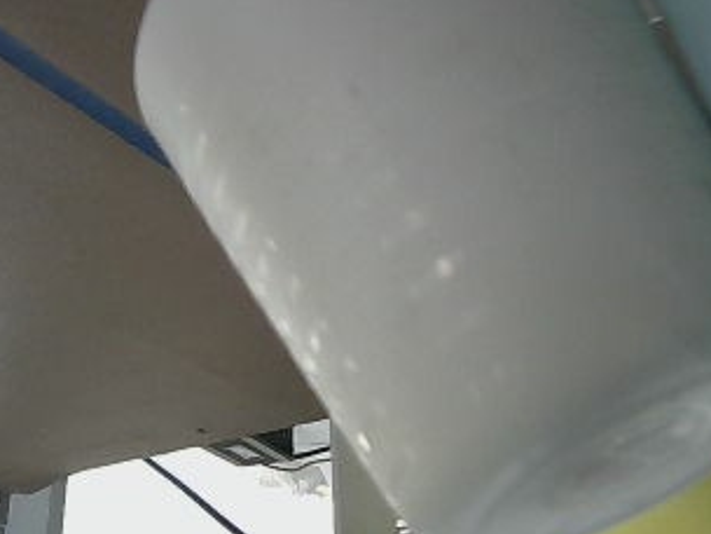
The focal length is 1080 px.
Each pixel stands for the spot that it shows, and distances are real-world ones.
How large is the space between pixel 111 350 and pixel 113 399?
7.5cm

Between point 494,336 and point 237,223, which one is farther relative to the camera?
point 237,223

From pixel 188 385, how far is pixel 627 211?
1.518ft

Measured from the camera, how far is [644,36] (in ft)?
0.457

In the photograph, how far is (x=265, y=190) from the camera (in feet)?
0.461

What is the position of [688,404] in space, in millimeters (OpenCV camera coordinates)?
(36, 15, 120)

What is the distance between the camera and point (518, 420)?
0.119 m

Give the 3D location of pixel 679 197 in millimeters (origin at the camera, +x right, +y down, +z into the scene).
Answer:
(36, -8, 122)

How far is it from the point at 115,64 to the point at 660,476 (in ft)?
0.738

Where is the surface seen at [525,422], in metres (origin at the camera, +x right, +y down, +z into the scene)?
(0.018, 0.017, 0.119)

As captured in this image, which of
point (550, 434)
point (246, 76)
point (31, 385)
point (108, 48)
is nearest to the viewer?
point (550, 434)

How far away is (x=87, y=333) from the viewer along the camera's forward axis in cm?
49.8

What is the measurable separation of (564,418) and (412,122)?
1.50 inches

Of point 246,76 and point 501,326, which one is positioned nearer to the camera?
point 501,326

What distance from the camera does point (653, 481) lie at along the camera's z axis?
0.139m

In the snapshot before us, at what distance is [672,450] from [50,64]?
23.7 centimetres

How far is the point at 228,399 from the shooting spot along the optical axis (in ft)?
1.926

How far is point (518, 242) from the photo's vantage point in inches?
4.75

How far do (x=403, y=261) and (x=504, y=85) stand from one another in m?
0.024

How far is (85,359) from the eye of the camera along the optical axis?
1.734 ft

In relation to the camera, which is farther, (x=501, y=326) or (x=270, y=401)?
(x=270, y=401)

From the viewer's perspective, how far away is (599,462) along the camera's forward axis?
0.414ft

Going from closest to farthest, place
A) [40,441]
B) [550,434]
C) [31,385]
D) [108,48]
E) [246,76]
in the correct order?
[550,434], [246,76], [108,48], [31,385], [40,441]
